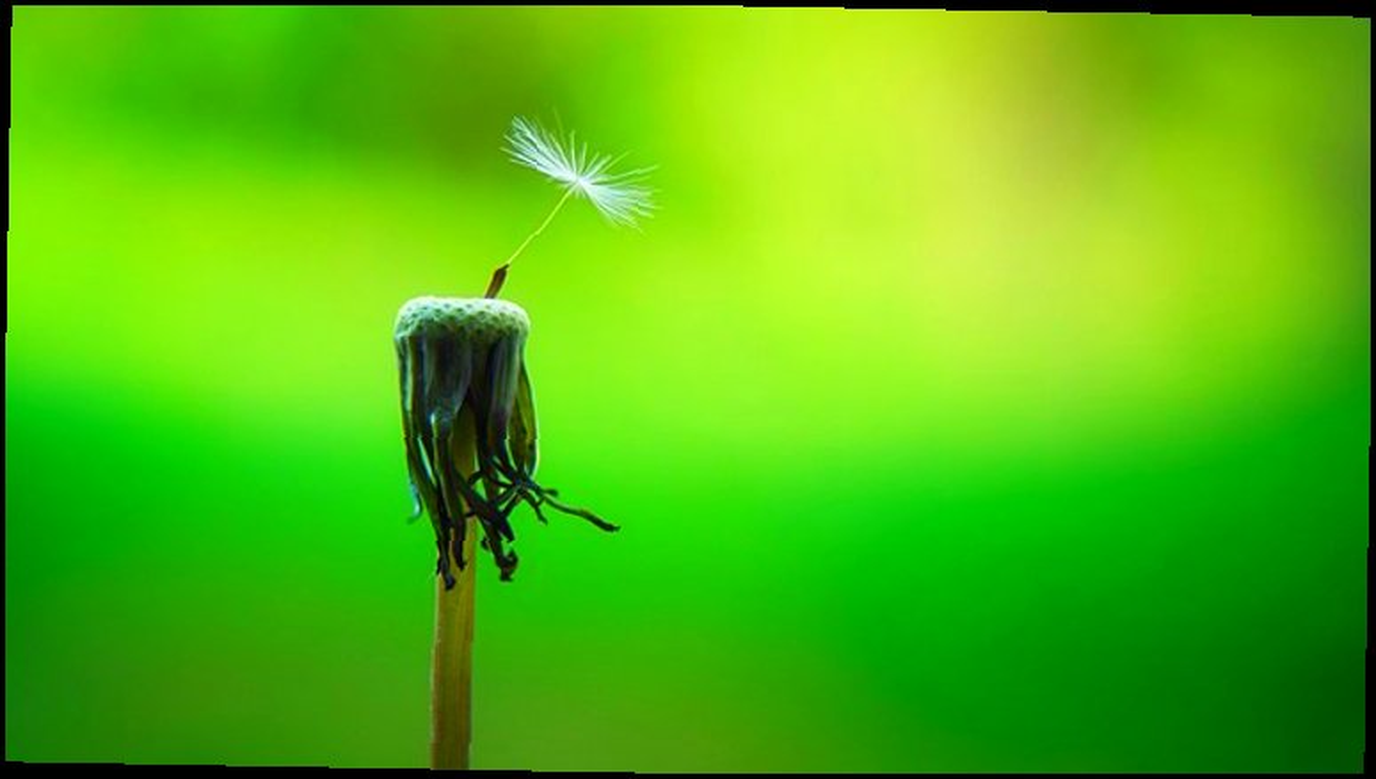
Find the depth of the dandelion seed. I need it in meters. Round it. 0.13
Estimate the dandelion seed's real width, not how big it looks in the image. I need it in meters. Round it. 0.01
What's the depth to the plant stem at (x=456, y=637)? I need it in meters. Round it. 0.12
What distance is the dried dandelion receptacle from the camera at? I need it in meters. Round it. 0.11
From the image, estimate how long the dried dandelion receptacle really is. I need it in meters. Round it. 0.02
